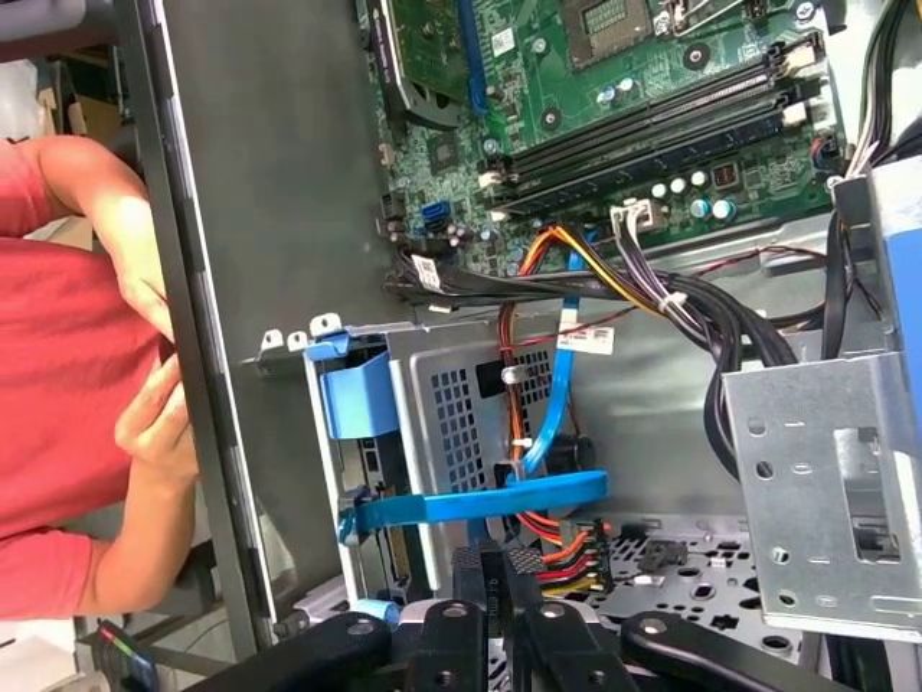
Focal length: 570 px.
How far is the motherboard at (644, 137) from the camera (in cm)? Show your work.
Physical size ~ 25.9 cm
Opposite edges: (379, 137), (843, 137)
Apparent size = 843 - 379 = 464 px
Distance = focal length * physical size / apparent size = 570 * 25.9 / 464 = 31.8 cm
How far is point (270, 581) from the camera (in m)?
0.245
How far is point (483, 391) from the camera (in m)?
0.259
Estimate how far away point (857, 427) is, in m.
0.119
